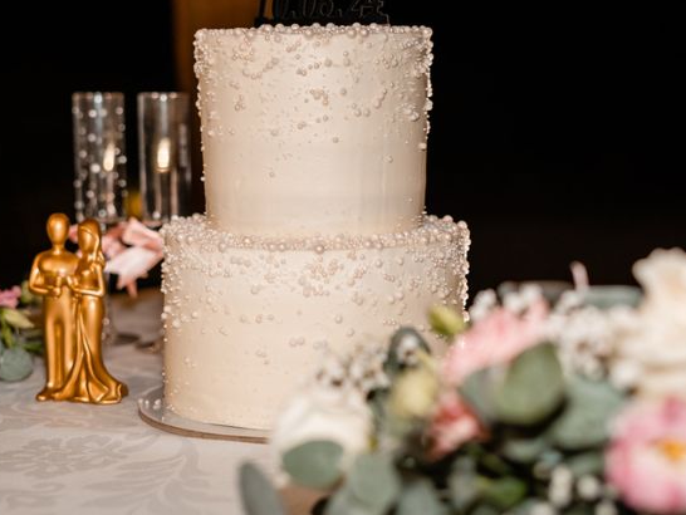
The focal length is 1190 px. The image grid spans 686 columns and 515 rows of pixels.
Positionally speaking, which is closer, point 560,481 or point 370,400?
point 560,481

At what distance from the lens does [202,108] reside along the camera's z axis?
2.02 metres

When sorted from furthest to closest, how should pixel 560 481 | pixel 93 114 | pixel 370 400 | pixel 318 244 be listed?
pixel 93 114 > pixel 318 244 > pixel 370 400 > pixel 560 481

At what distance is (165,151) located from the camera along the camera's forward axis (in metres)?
2.62

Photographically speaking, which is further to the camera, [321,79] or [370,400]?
[321,79]

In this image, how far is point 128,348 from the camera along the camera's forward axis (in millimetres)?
2607

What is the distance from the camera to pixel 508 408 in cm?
106

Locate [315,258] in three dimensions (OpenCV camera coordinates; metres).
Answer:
(-0.04, 0.00, 1.86)

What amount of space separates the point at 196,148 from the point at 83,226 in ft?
11.0

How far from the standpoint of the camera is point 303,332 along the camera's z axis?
1880 mm

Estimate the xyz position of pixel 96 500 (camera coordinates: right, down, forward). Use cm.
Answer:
(-34, 33, 162)

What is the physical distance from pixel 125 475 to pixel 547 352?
87 cm

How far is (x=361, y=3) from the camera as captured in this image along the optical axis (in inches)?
79.1

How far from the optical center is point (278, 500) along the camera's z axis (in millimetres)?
1102

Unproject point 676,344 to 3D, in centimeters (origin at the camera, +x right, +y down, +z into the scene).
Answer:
(28, 7, 100)

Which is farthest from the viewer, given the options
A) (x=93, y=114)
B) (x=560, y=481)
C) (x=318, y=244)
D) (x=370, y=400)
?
(x=93, y=114)

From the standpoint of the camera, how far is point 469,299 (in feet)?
16.1

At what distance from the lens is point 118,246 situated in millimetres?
2477

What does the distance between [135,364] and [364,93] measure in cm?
87

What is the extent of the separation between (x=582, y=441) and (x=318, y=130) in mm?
931

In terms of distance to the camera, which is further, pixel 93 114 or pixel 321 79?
pixel 93 114

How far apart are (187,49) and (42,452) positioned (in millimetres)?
3713

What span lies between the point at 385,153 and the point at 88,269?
1.93ft
